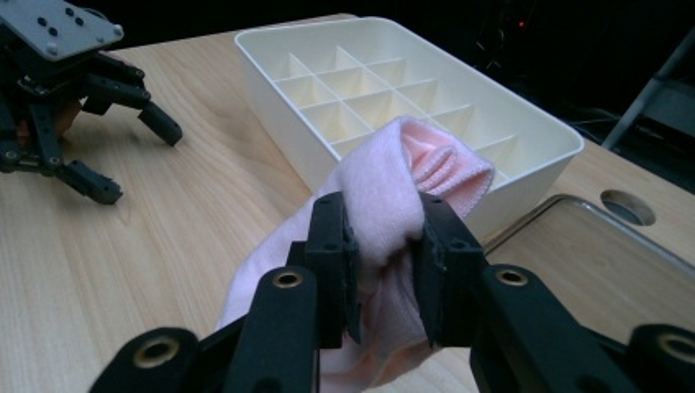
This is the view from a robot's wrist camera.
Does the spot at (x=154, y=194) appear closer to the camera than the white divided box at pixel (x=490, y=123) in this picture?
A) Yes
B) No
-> A)
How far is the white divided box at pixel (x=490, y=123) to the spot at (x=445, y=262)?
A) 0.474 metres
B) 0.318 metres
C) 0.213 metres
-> B)
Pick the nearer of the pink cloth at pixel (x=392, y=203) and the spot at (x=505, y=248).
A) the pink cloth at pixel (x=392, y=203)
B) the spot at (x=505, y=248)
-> A)
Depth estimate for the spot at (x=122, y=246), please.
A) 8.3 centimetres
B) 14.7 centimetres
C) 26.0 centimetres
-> C)
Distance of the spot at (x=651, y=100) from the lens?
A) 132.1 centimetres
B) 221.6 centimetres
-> A)
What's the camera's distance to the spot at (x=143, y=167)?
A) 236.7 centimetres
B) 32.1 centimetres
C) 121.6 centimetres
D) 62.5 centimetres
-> B)
